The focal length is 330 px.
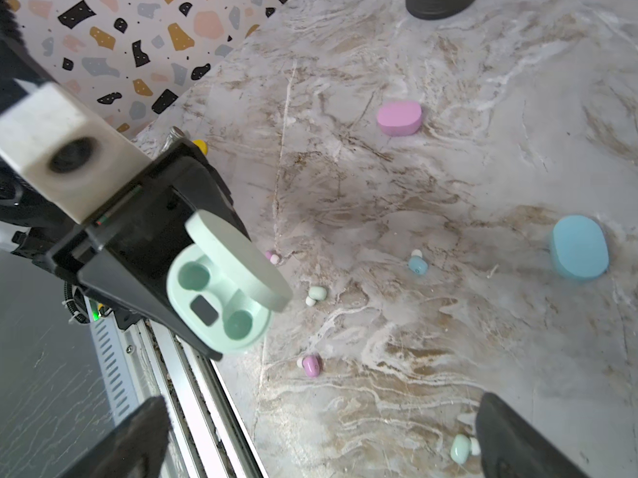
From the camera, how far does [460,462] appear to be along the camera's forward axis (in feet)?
0.938

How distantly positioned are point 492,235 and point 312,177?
9.55 inches

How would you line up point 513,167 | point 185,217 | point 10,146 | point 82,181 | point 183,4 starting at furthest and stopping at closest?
point 183,4 > point 513,167 > point 185,217 > point 82,181 > point 10,146

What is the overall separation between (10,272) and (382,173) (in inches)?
27.14

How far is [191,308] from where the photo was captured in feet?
0.530

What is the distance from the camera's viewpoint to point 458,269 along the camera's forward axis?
13.95 inches

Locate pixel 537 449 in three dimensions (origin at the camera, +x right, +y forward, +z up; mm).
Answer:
(48, 72, -43)

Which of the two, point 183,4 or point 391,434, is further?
point 183,4

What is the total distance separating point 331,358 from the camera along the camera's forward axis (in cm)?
36.4

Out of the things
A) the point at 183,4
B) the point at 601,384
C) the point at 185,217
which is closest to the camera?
the point at 185,217

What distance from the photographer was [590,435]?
0.894 ft

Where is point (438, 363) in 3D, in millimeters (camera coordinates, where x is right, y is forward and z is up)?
(120, 329, -116)

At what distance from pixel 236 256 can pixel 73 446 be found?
0.464m

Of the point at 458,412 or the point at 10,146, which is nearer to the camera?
the point at 10,146

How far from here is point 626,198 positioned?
1.071 ft

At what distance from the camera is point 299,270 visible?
418mm

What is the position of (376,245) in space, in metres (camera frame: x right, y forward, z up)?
(0.070, 0.396, -0.007)

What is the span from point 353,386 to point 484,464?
0.268m

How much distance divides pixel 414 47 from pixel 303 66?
0.619ft

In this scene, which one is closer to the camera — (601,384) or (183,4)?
(601,384)

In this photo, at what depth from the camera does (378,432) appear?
0.324 meters

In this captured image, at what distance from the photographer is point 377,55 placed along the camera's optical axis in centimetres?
51.5

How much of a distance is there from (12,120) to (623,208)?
46.6 cm
